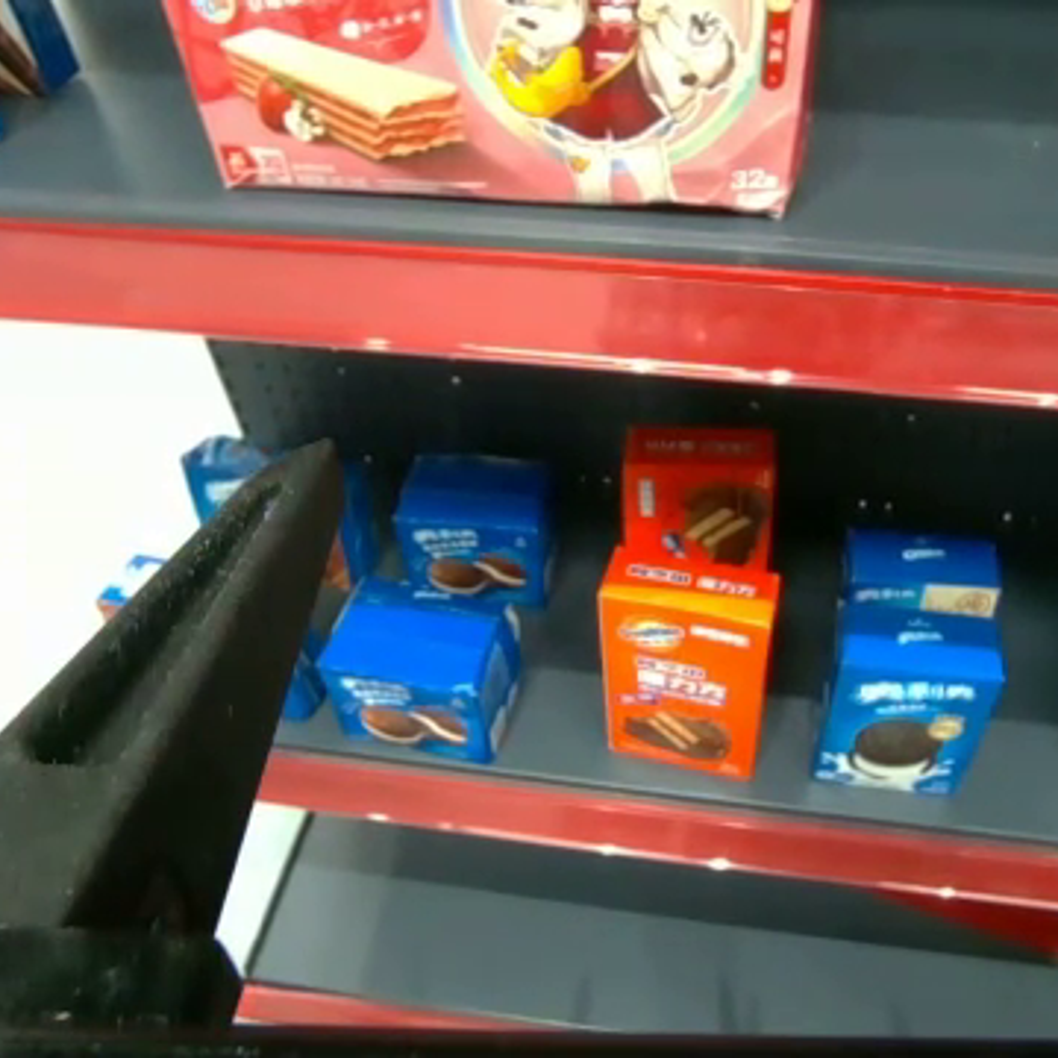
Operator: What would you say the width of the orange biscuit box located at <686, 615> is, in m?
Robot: Around 0.102 metres
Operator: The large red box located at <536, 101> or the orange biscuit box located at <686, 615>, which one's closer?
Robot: The large red box
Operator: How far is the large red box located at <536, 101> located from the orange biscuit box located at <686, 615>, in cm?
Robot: Around 30.6 centimetres
